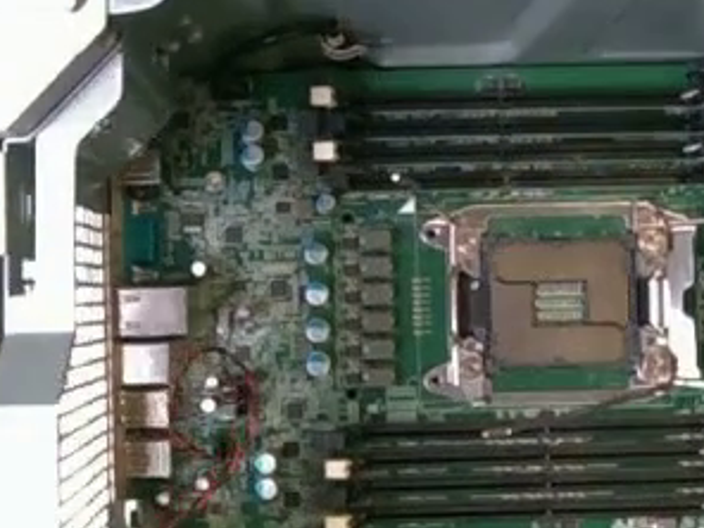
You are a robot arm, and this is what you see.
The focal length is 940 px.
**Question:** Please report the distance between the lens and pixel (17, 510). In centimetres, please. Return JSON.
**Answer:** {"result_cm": 20.2}

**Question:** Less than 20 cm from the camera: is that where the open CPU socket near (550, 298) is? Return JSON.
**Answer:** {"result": false}

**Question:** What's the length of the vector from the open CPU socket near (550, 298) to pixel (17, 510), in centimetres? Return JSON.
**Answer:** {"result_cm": 22.0}

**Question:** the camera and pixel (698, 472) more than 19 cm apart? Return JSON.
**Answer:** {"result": true}

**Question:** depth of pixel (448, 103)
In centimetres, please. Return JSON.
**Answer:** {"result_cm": 36.0}

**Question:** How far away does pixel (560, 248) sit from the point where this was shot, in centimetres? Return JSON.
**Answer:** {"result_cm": 36.0}

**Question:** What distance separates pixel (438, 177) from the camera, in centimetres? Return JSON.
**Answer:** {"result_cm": 36.0}

